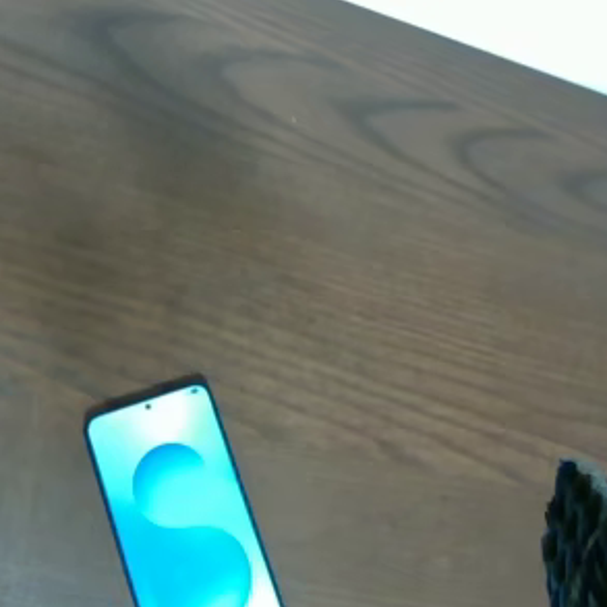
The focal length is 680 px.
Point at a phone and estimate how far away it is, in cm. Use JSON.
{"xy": [201, 581], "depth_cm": 36.2}
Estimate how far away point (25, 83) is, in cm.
43.6
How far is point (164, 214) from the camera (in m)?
0.44
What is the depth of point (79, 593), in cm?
35.2
